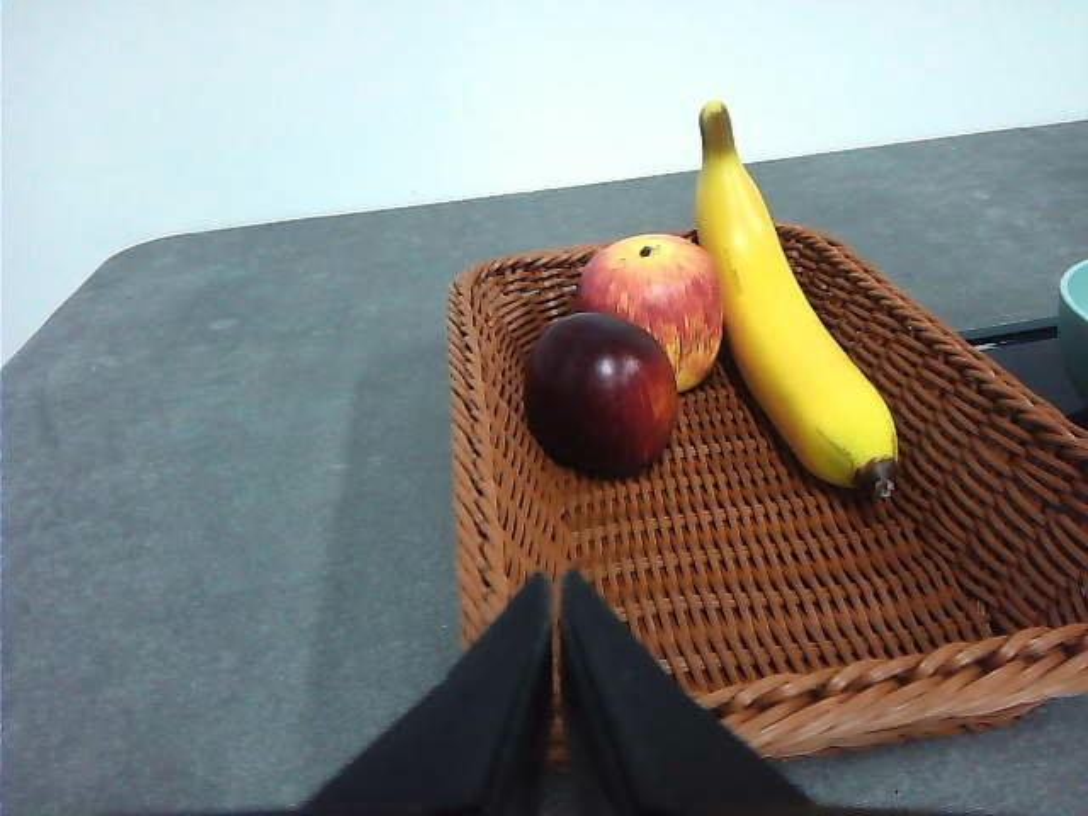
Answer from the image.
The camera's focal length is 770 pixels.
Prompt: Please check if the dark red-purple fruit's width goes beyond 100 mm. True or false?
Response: False.

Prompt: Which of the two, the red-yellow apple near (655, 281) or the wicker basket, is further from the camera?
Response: The red-yellow apple.

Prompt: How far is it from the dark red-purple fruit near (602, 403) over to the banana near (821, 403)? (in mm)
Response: ~84 mm.

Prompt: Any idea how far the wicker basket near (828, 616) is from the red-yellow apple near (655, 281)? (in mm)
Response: ~156 mm.

